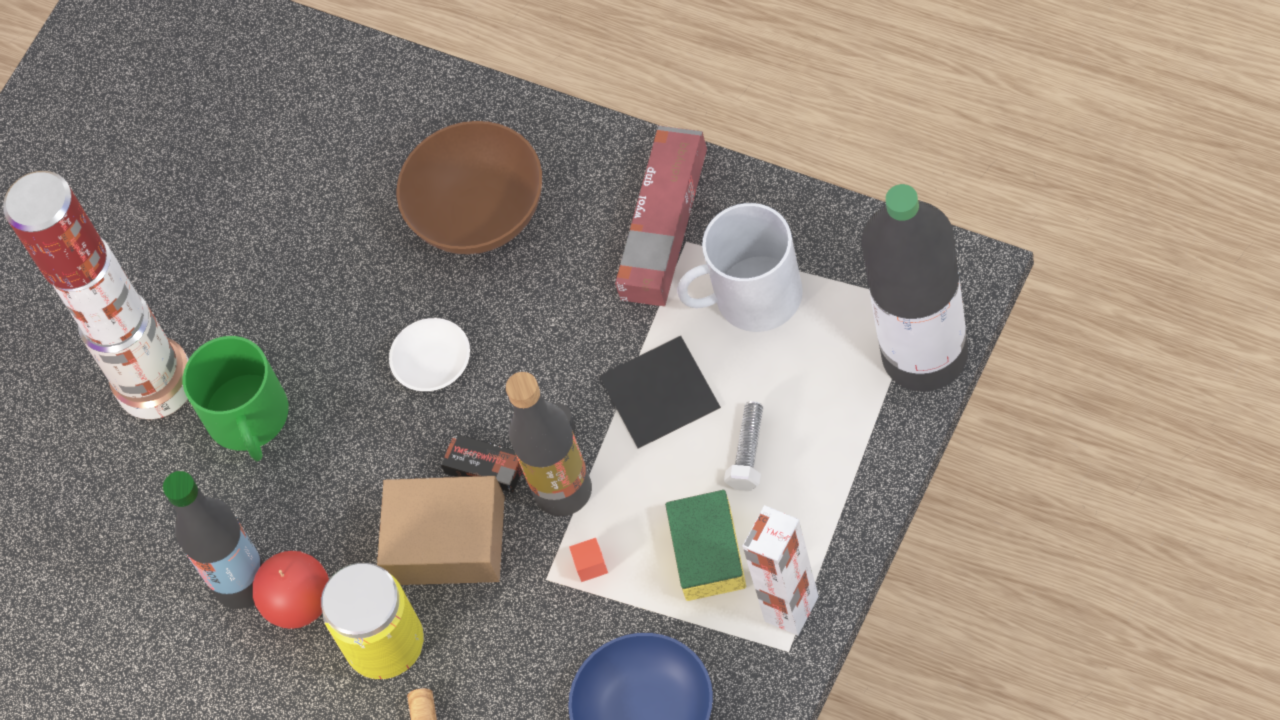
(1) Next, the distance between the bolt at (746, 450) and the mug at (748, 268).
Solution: Around 0.22 m.
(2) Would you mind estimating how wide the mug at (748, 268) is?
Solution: Around 0.11 m.
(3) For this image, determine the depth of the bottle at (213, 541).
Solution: Around 3.04 m.
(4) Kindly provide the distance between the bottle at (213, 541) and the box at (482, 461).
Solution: Around 0.30 m.
